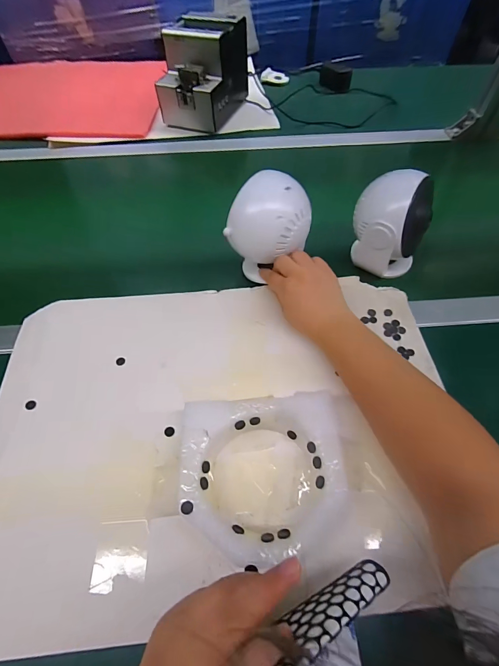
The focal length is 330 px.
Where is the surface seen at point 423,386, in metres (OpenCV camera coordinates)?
(0.157, 0.048, 0.295)

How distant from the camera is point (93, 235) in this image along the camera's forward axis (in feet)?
4.782

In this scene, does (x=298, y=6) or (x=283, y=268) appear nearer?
(x=283, y=268)

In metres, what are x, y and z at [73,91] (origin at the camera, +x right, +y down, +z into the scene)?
(-0.485, -0.663, 0.900)

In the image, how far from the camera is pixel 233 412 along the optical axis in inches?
12.31

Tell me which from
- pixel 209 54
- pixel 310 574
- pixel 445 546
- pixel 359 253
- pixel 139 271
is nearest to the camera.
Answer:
pixel 445 546

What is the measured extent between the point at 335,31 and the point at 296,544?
1.210 m

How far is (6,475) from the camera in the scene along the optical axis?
31.6 centimetres

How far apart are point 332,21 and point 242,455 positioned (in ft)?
3.733

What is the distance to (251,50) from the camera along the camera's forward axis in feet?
2.971

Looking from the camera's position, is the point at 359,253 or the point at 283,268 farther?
the point at 359,253

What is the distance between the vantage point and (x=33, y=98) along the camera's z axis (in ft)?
2.873

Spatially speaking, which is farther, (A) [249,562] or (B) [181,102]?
(B) [181,102]

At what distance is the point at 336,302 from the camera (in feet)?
1.222

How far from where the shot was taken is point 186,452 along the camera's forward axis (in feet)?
0.974

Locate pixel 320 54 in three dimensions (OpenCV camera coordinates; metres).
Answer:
(0.206, -0.803, 0.947)

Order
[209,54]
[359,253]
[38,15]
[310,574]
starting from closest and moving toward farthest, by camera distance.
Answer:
[310,574] < [359,253] < [209,54] < [38,15]

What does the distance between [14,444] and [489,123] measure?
0.944m

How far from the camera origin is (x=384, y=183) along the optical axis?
0.407 metres

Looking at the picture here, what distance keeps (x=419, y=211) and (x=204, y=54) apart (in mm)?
540

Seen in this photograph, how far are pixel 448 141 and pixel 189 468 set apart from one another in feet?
2.607

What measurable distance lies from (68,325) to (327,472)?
0.347 metres

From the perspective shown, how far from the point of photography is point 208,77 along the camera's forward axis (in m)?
0.639
